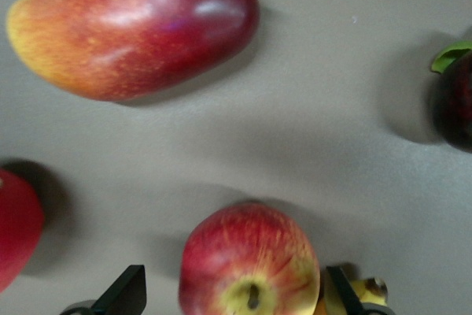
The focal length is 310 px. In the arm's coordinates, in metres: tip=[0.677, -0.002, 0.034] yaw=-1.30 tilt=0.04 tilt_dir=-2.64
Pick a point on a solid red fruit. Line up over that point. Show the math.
Solid red fruit: at (16, 227)
Spot straight below the gripper: (235, 283)
Gap right in the image ≈ -0.112 m
Gap up in the image ≈ 0.033 m
Image right, in the arm's axes = (cos(yaw), sin(yaw)) = (cos(-1.30), sin(-1.30)) = (0.267, -0.964)
Image up, in the arm's axes = (-sin(yaw), cos(yaw)) = (0.964, 0.267)
Move = gap right · image right + gap up · image up = -0.112 · (0.267, -0.964) + 0.033 · (0.964, 0.267) = (0.002, 0.117) m
New position = tip + move = (0.677, -0.002) + (0.002, 0.117) = (0.679, 0.115) m
Distance to move = √(0.002² + 0.117²) = 0.117 m
Lined up to begin with (within 0.02 m)? 0.117 ≥ 0.02, so no
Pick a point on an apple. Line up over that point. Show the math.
Apple: at (248, 279)
Spot straight below the gripper: (235, 283)
Gap right in the image ≈ 0.007 m
Gap up in the image ≈ 0.015 m
Image right, in the arm's axes = (cos(yaw), sin(yaw)) = (cos(-1.30), sin(-1.30)) = (0.267, -0.964)
Image up, in the arm's axes = (-sin(yaw), cos(yaw)) = (0.964, 0.267)
Move = gap right · image right + gap up · image up = 0.007 · (0.267, -0.964) + 0.015 · (0.964, 0.267) = (0.016, -0.003) m
New position = tip + move = (0.677, -0.002) + (0.016, -0.003) = (0.693, -0.005) m
Distance to move = √(0.016² + (-0.003)²) = 0.016 m
Lined up to begin with (within 0.02 m)? 0.016 < 0.02, so yes
